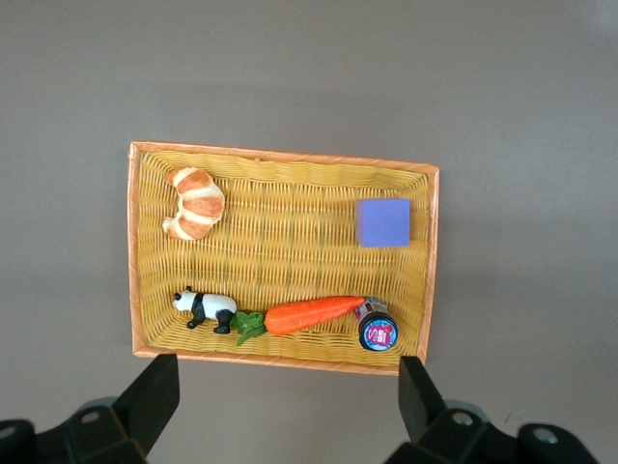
How far are the spot at [444, 77] and the tray seen at [289, 233] from each other? Use m.
=> 0.310
What's the range from the camera to the tray seen at [289, 233]? Use m.
=> 0.542
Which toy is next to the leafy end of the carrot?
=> The black and white panda figure is next to the carrot's leafy end.
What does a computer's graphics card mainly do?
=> It processes and produces the images that are shown on a display.
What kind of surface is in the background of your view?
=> A plain grey surface.
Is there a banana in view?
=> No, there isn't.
How far into the scene is the spot at [265, 124], counting from the camera? Use m.
=> 0.527
